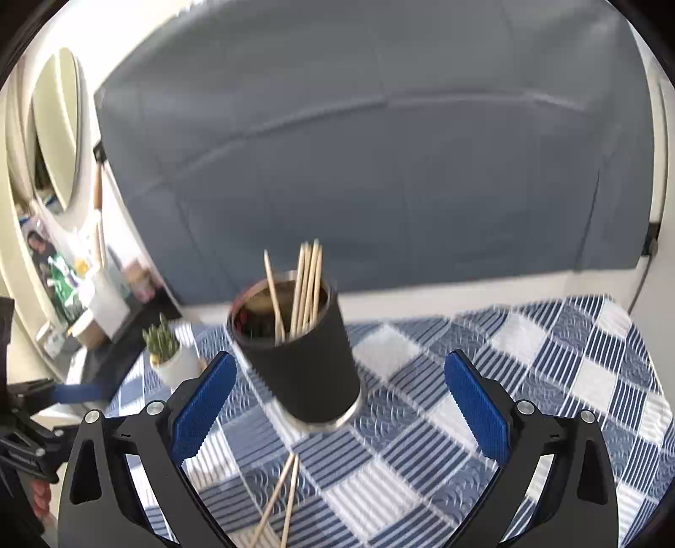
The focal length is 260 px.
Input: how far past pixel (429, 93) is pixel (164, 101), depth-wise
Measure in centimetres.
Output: Pixel (164, 101) sits 3.9 centimetres further back.
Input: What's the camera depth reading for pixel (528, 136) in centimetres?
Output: About 24.7 centimetres from the camera.
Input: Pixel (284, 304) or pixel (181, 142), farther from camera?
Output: Pixel (181, 142).
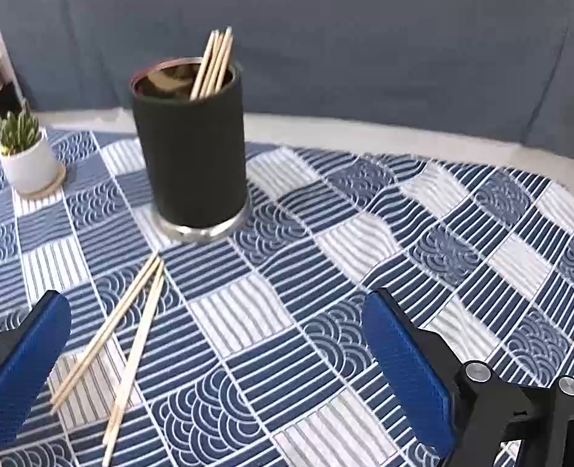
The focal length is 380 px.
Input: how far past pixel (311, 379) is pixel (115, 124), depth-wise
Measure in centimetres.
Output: Pixel (115, 124) sits 29.9 centimetres further back.
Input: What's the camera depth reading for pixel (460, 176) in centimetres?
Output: About 46.3 centimetres from the camera.
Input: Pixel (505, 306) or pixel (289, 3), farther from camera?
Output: Pixel (289, 3).
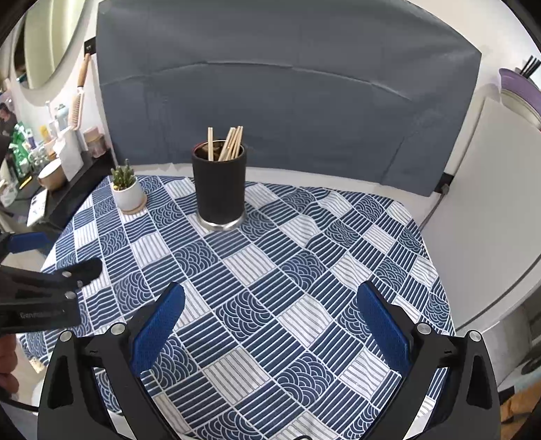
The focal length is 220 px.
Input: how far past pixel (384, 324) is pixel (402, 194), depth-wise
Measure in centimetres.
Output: Pixel (402, 194) sits 58.8 centimetres further back.
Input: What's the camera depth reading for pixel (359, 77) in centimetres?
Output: About 41.9 centimetres from the camera.
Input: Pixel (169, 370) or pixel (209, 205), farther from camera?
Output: Pixel (209, 205).
